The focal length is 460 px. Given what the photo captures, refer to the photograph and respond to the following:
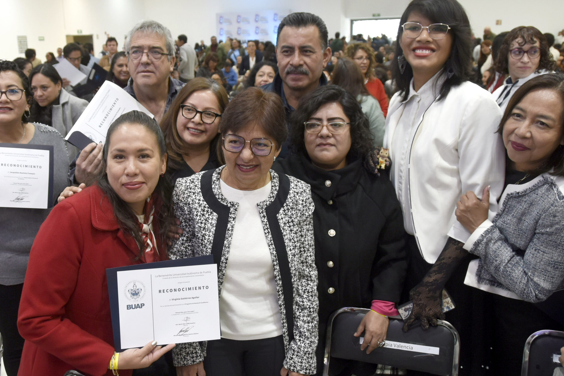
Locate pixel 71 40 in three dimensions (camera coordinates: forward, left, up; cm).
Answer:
(1837, 854, 597)

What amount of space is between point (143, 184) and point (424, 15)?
1327 millimetres

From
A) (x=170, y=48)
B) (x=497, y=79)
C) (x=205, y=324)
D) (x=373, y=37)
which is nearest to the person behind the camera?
(x=205, y=324)

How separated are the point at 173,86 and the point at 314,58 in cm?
82

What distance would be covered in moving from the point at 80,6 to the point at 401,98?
19.7 metres

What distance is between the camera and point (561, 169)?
1735mm

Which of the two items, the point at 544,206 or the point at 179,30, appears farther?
the point at 179,30

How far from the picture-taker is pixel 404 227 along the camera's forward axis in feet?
6.80

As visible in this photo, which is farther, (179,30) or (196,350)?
(179,30)

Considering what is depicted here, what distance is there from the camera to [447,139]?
189 cm

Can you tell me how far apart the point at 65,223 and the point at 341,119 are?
3.70 ft

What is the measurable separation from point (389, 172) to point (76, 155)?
171 centimetres

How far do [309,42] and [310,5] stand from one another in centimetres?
1725

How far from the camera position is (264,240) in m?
1.70

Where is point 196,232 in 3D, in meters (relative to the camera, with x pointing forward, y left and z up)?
(1.67, 0.31, -0.16)

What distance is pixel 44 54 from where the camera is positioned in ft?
56.8

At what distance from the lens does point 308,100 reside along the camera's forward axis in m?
1.99

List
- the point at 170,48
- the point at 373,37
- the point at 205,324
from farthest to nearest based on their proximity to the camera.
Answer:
the point at 373,37 → the point at 170,48 → the point at 205,324

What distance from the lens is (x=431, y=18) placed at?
1914mm

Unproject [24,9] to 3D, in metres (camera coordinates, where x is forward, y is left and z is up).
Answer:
(16.26, 9.29, 6.44)

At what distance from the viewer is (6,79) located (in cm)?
205

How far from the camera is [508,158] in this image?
1973 millimetres

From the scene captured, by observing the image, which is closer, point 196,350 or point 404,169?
point 196,350
